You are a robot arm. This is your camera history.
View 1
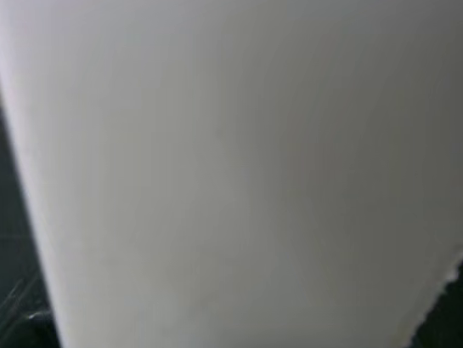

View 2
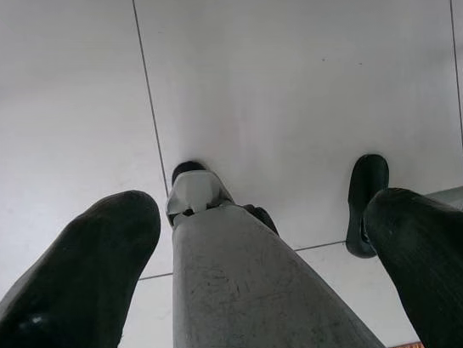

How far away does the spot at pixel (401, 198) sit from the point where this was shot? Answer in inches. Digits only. 3.5
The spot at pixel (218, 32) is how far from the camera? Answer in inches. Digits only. 23.2
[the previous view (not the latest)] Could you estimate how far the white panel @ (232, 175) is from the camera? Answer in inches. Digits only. 1.9
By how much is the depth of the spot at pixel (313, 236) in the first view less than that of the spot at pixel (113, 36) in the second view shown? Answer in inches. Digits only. 20.5
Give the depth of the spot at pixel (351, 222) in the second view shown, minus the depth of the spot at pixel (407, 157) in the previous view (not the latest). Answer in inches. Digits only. 23.5
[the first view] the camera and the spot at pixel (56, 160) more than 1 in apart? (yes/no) Yes.
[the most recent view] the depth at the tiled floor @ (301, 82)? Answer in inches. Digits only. 24.0
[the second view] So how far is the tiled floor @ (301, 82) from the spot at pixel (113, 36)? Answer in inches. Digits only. 12.8
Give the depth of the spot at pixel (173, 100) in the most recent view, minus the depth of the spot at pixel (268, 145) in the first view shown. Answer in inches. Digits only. 21.4
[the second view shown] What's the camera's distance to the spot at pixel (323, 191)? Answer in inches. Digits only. 24.7
